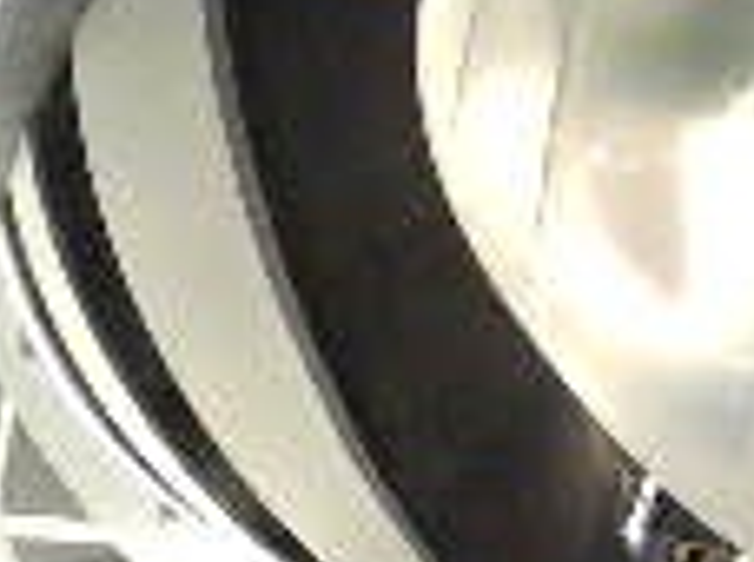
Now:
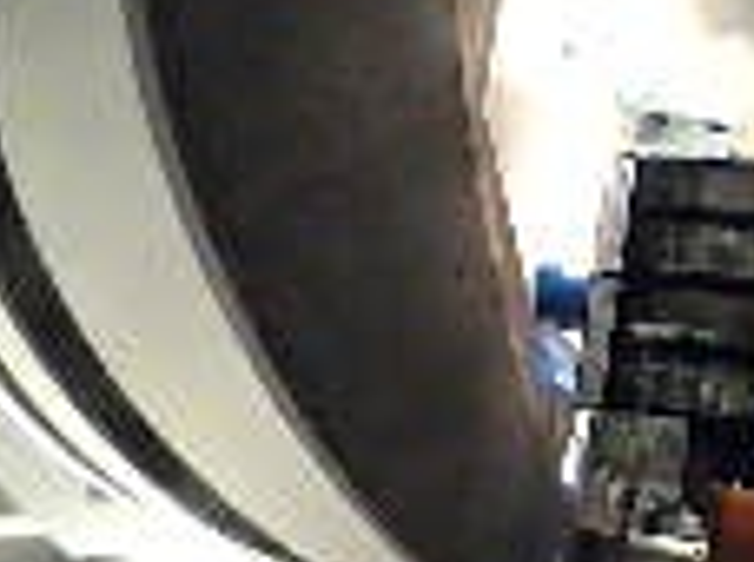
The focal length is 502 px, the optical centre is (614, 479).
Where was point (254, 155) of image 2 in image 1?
[336, 206]
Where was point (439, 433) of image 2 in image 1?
[505, 485]
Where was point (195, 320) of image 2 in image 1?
[272, 361]
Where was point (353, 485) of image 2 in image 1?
[413, 525]
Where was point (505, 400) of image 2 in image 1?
[571, 450]
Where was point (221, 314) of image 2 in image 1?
[298, 357]
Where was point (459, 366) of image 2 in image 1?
[528, 421]
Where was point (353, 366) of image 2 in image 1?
[425, 416]
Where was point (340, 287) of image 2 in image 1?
[416, 339]
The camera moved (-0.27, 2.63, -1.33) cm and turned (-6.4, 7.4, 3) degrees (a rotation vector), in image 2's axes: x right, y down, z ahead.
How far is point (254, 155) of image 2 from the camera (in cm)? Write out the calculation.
In image 1: (336, 206)
Lens distortion: too large to triangulate
Depth: about 113.1 cm
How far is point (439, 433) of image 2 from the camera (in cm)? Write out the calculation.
In image 1: (505, 485)
Lens distortion: small
Without the rotation = (505, 485) rotated by (6.4, -7.4, -3) degrees = (433, 436)
Shift in x = 433 - 439 = -6 px, too small to triangulate
Depth: about 253.3 cm
